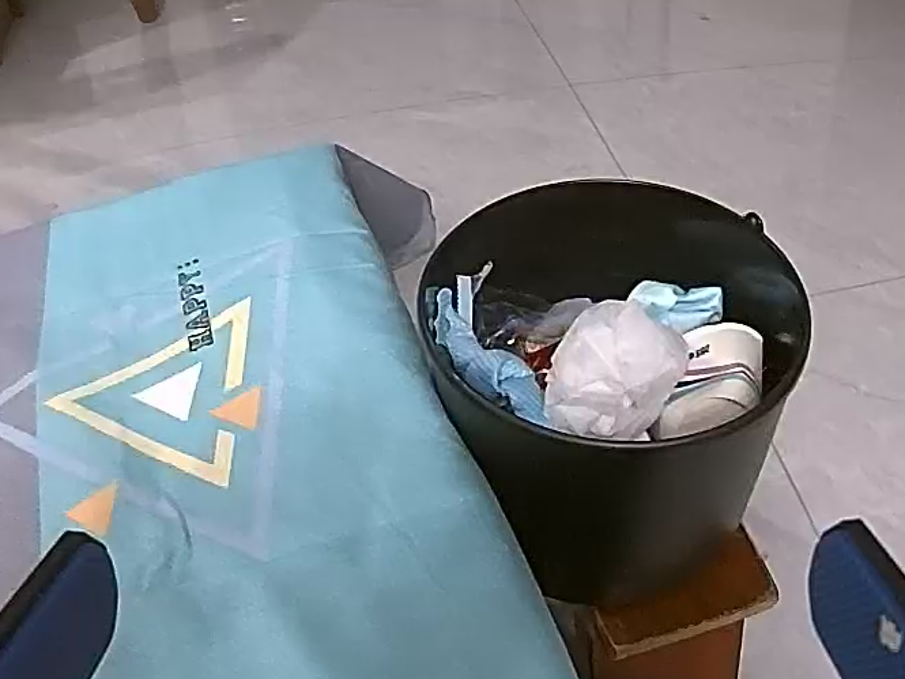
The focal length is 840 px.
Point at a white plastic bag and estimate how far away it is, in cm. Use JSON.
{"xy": [614, 373], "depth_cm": 41.7}
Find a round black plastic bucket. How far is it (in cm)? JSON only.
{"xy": [606, 520], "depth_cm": 41.4}
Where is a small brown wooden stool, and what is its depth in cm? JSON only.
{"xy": [667, 649], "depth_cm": 52.4}
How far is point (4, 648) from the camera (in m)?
0.079
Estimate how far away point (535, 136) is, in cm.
125.6
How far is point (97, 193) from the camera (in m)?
1.229
